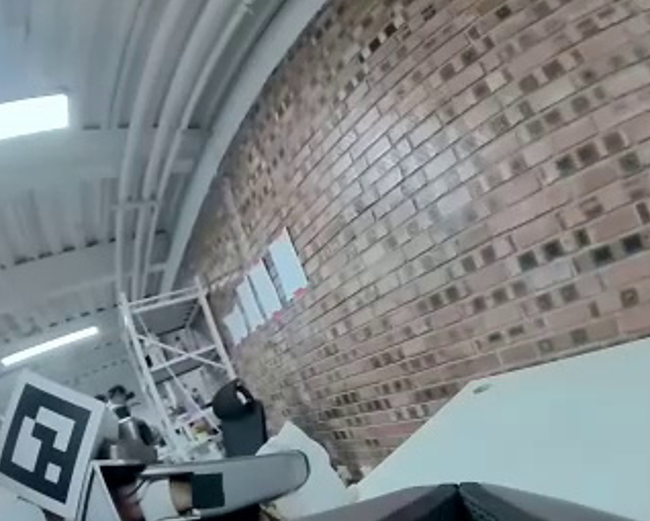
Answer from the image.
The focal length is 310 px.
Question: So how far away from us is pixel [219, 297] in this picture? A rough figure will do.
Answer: 244 centimeters.

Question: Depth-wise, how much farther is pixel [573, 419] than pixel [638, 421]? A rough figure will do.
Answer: 11 centimeters.

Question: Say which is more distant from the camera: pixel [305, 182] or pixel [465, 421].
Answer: Pixel [305, 182].

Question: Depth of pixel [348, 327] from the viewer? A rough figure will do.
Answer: 129 centimeters.

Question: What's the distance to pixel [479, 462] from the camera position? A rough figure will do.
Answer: 39 centimeters.

